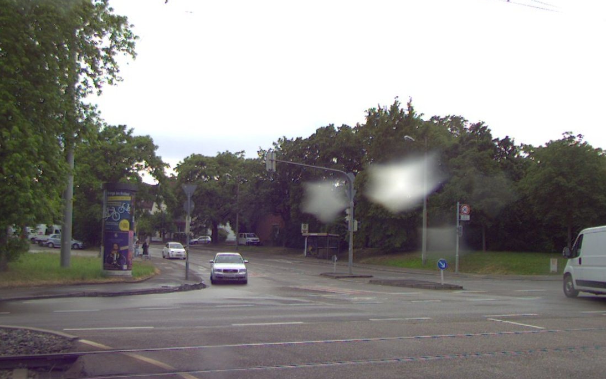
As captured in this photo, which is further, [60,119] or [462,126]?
[462,126]

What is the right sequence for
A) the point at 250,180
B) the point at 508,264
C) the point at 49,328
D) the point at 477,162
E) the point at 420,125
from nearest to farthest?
the point at 49,328 → the point at 508,264 → the point at 477,162 → the point at 420,125 → the point at 250,180

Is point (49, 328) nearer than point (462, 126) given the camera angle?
Yes

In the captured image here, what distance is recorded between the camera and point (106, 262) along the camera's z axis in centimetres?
2255

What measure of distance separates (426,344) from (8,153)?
517 inches

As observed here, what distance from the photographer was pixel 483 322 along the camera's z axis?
11.0 meters

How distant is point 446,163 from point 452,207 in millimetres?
11750

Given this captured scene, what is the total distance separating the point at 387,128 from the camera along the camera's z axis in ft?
168

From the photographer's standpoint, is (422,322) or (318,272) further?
(318,272)

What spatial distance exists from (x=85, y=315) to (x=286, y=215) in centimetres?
5899

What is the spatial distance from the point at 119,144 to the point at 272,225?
23091mm

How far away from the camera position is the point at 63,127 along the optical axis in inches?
775

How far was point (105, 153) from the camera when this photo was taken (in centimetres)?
6227

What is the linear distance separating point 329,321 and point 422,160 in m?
35.2

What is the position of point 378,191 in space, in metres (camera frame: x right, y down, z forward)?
(6.53, 0.29, 50.48)

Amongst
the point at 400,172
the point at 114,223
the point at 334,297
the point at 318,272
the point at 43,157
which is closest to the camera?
the point at 334,297

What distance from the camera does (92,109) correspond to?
66.4 feet

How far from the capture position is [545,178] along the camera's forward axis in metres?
39.7

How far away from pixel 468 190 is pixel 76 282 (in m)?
33.2

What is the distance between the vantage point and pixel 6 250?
61.7 feet

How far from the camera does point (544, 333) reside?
984 cm

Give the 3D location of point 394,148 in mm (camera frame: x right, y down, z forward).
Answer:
(7904, -3423, 50803)

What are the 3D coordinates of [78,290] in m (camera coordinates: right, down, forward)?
(-7.32, 3.15, 16.87)
